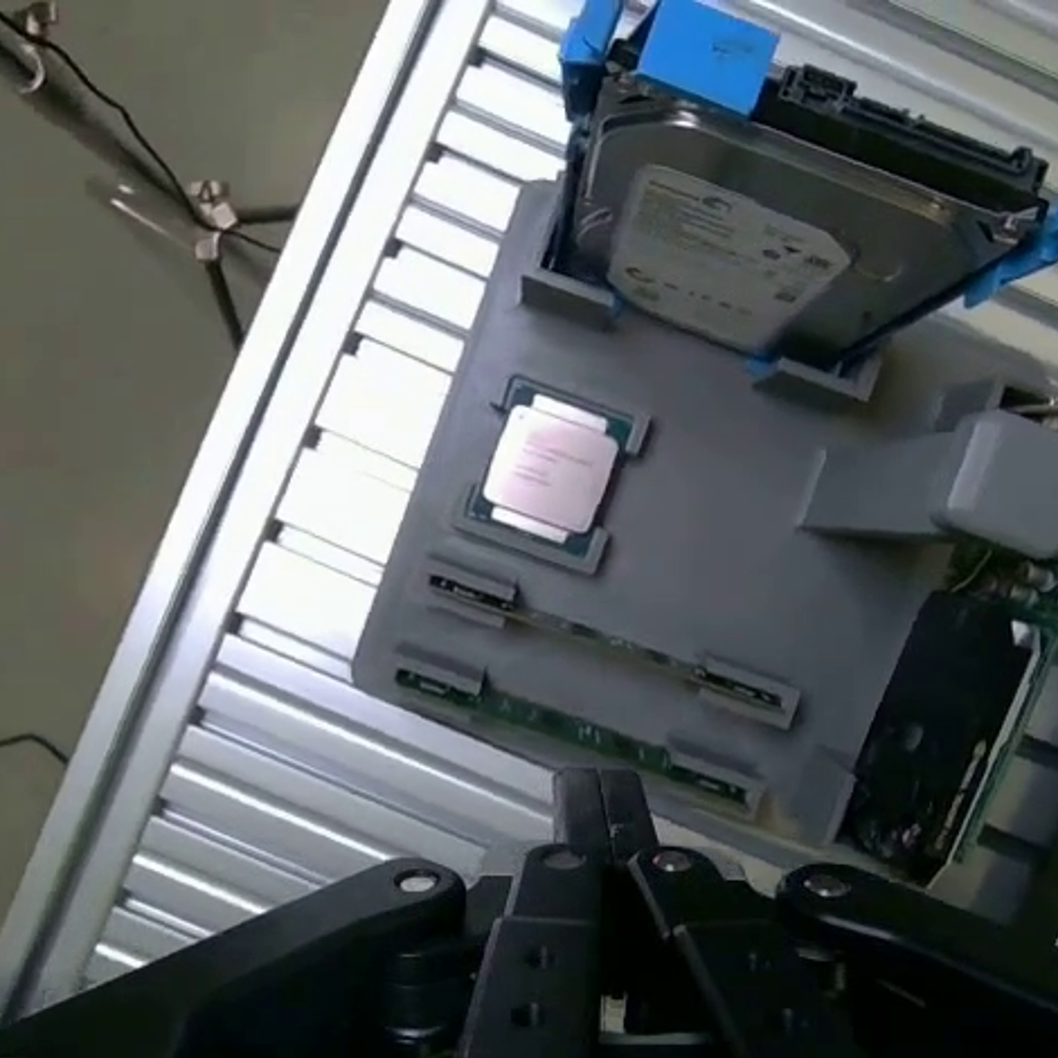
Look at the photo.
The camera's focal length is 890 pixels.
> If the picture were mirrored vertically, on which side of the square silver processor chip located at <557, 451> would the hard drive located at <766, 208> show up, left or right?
Right
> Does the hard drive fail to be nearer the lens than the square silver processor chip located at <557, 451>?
No
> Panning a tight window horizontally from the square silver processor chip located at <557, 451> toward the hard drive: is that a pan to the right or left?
Right
